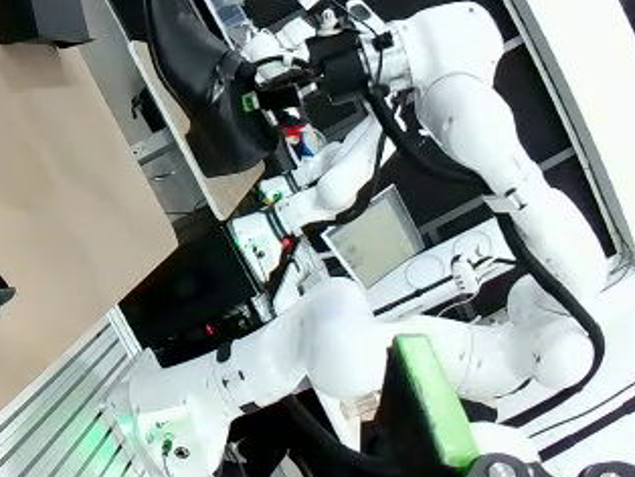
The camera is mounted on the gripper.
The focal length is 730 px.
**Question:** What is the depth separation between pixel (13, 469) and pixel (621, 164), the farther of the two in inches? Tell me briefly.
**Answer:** 144.7 inches, approximately.

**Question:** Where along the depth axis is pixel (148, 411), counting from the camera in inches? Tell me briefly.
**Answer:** Roughly 42.0 inches from the viewpoint.

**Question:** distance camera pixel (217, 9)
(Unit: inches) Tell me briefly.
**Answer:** 176.7 inches.

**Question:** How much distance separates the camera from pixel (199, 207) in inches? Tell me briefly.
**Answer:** Around 93.9 inches.

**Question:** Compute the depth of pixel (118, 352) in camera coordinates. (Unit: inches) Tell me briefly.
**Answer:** The camera is 45.0 inches from pixel (118, 352).

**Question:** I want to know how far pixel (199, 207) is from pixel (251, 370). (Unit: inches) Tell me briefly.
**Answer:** The distance is about 54.5 inches.

